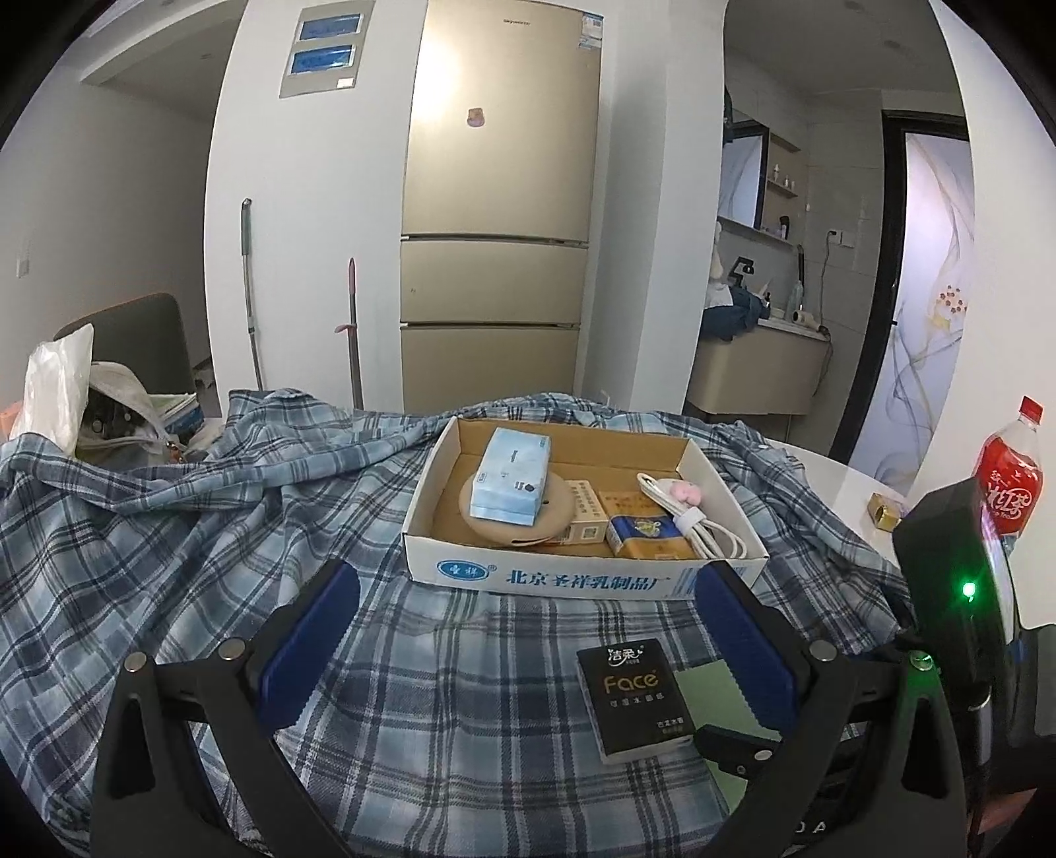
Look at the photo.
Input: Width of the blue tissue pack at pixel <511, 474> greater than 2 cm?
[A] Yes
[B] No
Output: A
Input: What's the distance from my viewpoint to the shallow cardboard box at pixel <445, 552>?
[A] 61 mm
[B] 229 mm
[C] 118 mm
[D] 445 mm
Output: B
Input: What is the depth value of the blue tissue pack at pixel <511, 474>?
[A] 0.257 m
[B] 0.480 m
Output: A
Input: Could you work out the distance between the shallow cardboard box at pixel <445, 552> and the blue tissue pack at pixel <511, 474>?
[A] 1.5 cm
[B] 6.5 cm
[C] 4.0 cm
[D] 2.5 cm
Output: B
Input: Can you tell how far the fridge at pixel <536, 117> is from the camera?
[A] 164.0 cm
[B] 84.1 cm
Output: B
